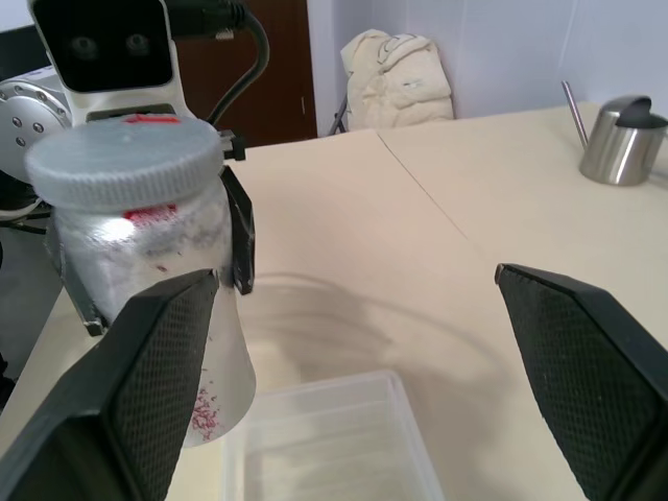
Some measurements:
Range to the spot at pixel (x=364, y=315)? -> around 34.2 centimeters
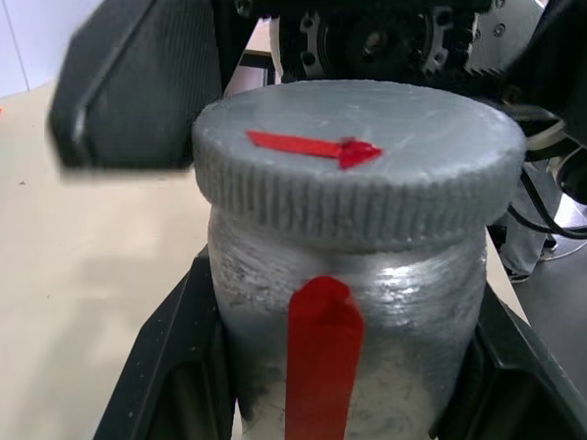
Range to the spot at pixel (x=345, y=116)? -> around 6.3 centimeters
